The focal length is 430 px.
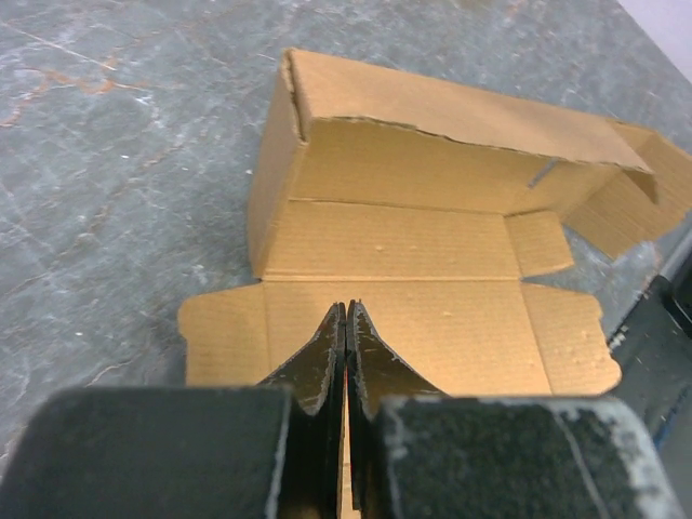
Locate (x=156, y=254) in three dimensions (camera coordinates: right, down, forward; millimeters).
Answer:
(-94, -3, 202)

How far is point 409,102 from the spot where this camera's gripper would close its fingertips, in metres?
0.087

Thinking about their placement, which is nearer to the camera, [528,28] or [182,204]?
[182,204]

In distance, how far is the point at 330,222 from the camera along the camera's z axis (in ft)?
0.795

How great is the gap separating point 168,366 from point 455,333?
153 mm

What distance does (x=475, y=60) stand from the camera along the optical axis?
0.368 metres

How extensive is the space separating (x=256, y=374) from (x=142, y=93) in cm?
16.7

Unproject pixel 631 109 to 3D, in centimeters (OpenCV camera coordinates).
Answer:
(29.4, -15.9, 44.2)

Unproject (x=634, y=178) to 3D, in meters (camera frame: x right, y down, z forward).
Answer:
(0.182, -0.053, 0.271)

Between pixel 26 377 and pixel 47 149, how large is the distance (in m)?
0.108

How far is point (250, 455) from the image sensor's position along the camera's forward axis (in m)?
0.031

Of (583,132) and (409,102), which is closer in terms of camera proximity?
(409,102)

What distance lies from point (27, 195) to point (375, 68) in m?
0.166

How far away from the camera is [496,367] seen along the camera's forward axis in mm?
248

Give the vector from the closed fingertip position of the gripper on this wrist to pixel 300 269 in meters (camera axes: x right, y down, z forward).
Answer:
(-0.025, -0.015, 0.075)

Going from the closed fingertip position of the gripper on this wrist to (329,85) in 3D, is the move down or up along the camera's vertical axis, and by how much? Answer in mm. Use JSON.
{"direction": "up", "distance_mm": 83}

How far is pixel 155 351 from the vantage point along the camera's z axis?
7.30 inches

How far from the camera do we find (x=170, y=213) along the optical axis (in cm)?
21.2

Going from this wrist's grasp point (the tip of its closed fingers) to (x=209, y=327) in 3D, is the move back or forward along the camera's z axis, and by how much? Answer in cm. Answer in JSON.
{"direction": "forward", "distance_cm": 3.1}

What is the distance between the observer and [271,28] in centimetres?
29.0

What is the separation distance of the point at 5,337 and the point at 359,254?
0.538 ft

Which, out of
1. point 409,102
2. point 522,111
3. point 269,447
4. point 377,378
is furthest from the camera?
point 522,111

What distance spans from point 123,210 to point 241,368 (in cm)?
9.7

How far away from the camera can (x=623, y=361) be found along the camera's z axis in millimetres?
290

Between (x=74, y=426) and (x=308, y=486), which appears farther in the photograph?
(x=308, y=486)

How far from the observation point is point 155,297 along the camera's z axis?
194 millimetres

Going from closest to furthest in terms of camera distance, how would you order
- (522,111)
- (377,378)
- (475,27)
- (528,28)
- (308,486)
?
(308,486), (377,378), (522,111), (475,27), (528,28)
